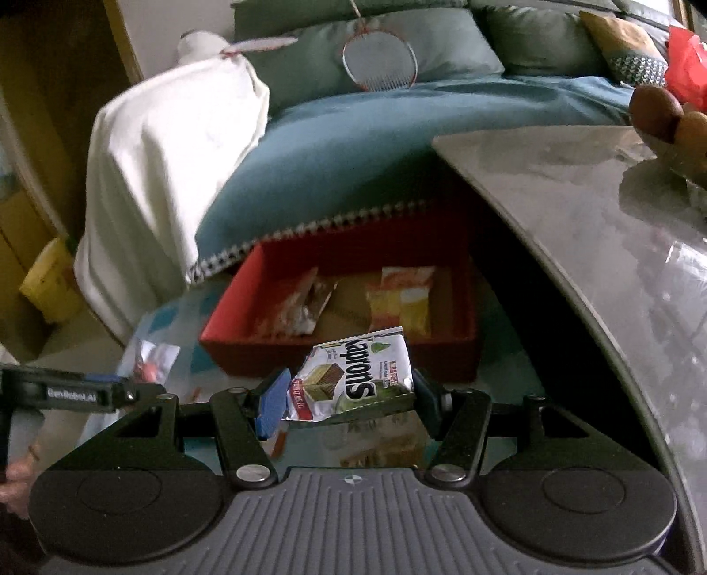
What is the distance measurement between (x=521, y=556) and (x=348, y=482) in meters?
0.034

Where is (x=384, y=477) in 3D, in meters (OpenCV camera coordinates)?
(0.006, 0.034, 0.056)

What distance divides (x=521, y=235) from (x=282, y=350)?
22.8cm

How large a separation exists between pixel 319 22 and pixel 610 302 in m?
1.044

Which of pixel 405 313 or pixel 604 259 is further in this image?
pixel 405 313

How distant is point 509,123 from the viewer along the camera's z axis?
395 mm

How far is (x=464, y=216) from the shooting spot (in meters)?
0.368

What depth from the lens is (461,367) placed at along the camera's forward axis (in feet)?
0.895

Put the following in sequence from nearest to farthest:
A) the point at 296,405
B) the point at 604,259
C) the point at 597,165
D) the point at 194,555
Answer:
the point at 194,555, the point at 296,405, the point at 604,259, the point at 597,165

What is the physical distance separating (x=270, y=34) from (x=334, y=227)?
2.667 feet

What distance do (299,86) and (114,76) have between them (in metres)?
1.005

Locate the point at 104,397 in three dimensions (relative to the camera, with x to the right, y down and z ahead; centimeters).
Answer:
(-15.6, 6.2, 15.7)

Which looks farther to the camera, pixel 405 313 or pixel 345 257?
pixel 345 257

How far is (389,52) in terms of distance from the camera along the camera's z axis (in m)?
0.717

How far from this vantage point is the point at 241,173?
45.6 centimetres

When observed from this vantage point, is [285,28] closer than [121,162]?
No

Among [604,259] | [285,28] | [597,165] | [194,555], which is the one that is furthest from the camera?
[285,28]

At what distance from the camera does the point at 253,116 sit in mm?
662

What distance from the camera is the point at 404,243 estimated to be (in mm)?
403

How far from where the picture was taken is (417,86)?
707 millimetres

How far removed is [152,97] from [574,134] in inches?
24.19

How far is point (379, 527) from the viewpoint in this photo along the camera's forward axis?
43 millimetres

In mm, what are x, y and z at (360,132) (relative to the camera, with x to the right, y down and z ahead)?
(11, -240, 434)
